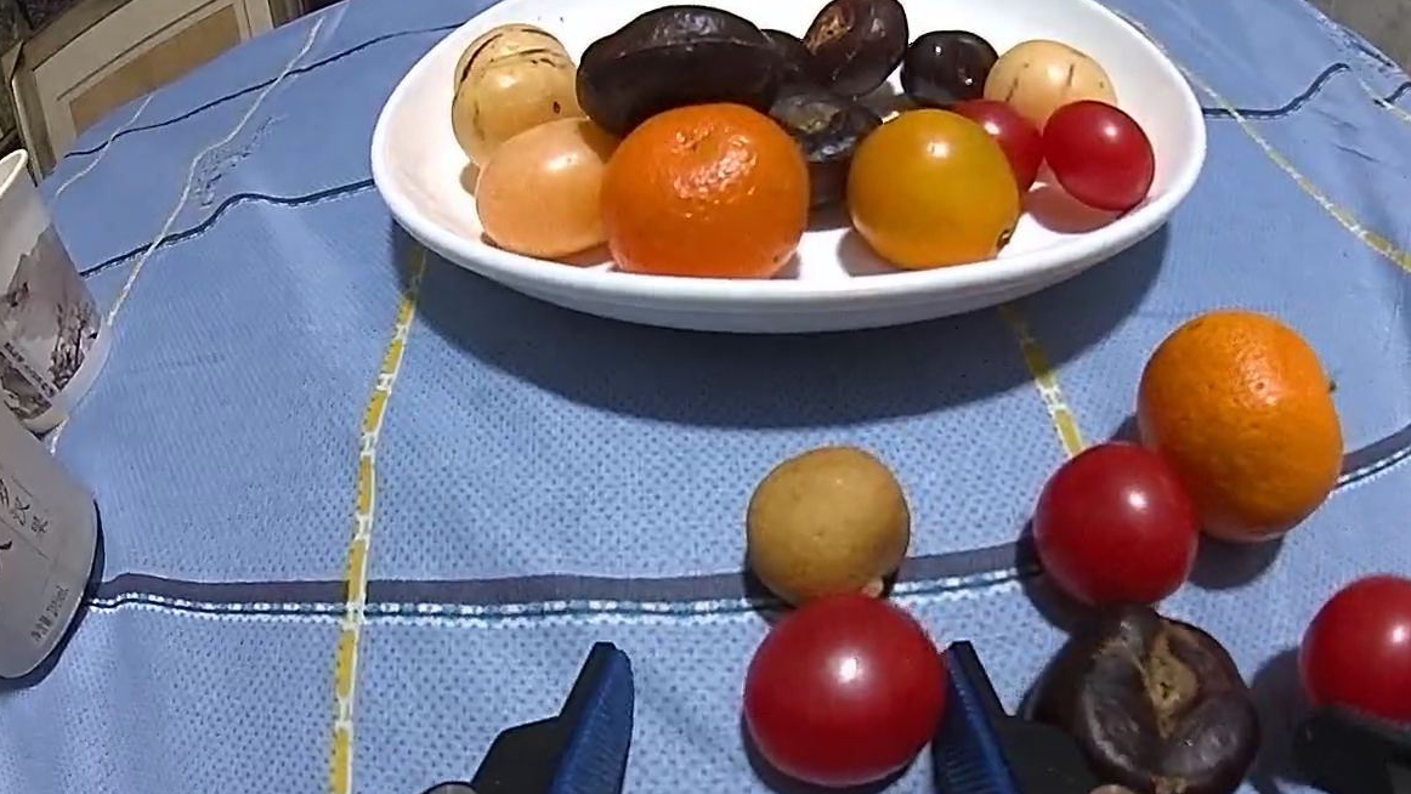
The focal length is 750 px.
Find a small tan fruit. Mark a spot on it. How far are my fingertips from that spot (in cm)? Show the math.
Where the fingertips would meet: at (778, 673), depth ≈ 13.1 cm
Small tan fruit: at (826, 521), depth ≈ 11.9 cm
Ahead = object depth - fingertip depth = 11.9 - 13.1 = -1.2 cm
Right of the fingertips ≈ 0.8 cm
Down from the fingertips ≈ -2.8 cm
Distance = √(ahead² + right² + down²) = √((-1.2)² + 0.8² + (-2.8)²) = 3.1 cm
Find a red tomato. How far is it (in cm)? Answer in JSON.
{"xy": [846, 692], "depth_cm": 10.1}
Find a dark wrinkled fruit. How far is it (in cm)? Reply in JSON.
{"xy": [1149, 712], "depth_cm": 9.9}
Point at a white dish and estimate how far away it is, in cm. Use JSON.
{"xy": [791, 298], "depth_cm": 13.0}
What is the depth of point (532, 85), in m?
0.174
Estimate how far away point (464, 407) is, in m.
0.164
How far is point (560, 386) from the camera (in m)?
0.165
